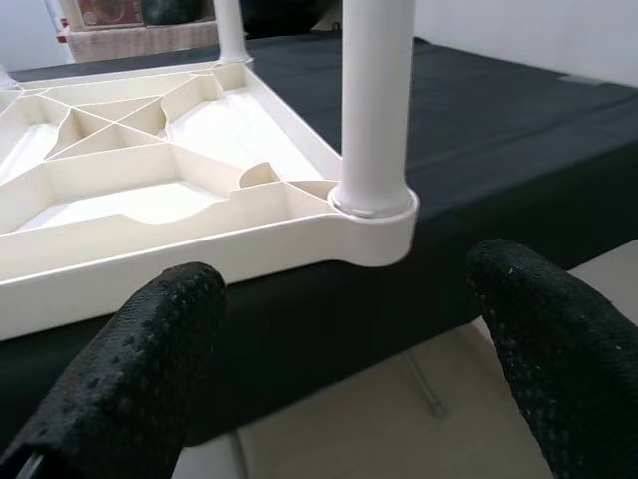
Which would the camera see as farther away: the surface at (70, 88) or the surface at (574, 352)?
the surface at (70, 88)
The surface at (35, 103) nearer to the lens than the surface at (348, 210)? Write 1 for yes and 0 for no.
0
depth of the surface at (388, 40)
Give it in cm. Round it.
19 centimeters
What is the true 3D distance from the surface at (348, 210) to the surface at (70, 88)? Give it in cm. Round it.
44 centimeters
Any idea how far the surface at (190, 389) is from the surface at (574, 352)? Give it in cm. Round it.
7 centimeters
